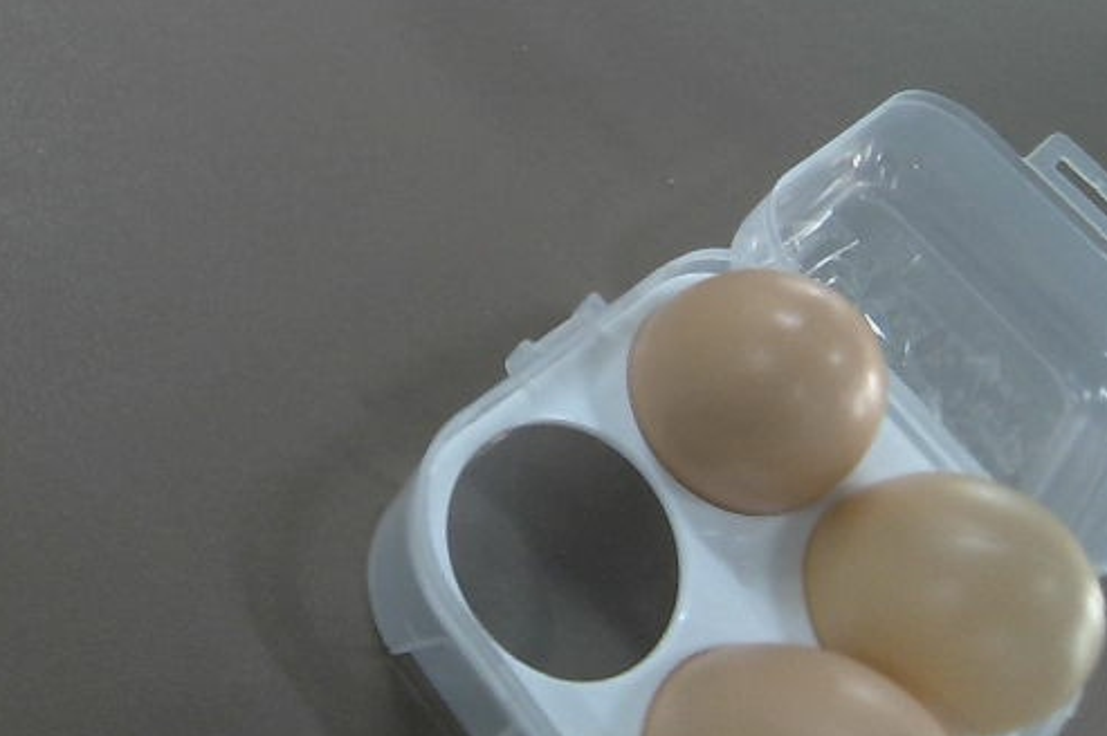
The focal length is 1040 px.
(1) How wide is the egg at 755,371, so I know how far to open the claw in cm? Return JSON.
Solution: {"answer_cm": 4.0}
